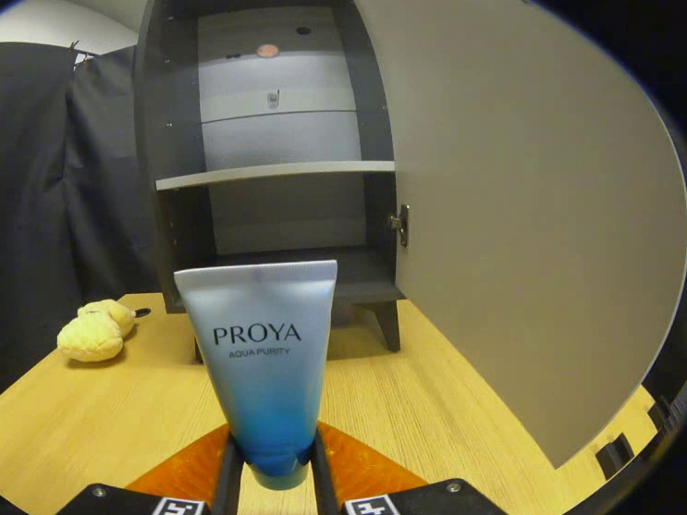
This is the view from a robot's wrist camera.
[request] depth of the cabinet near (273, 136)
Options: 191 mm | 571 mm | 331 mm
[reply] 571 mm
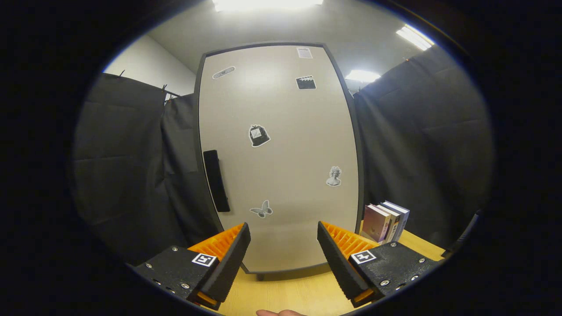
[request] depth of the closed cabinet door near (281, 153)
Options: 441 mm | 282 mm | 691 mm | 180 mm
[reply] 282 mm
